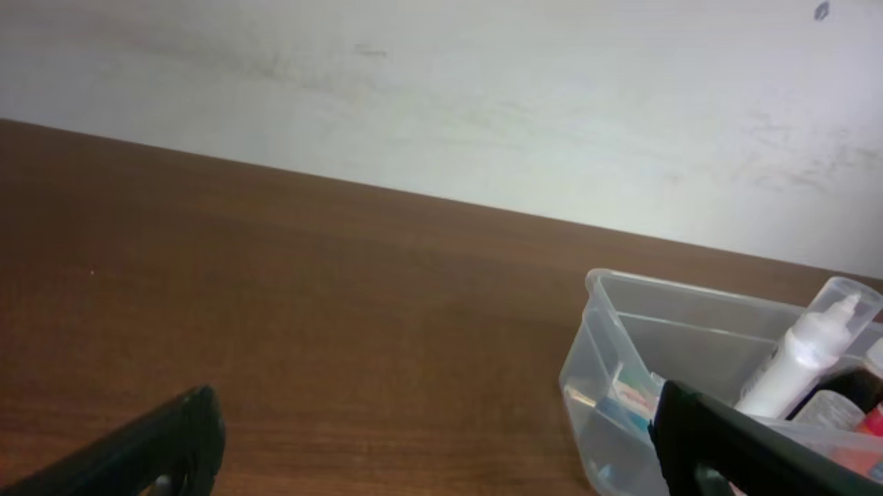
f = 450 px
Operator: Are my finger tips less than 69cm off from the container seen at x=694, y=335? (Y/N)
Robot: Y
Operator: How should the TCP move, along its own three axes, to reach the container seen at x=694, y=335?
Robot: right by 20.0cm; down by 14.6cm; forward by 21.8cm
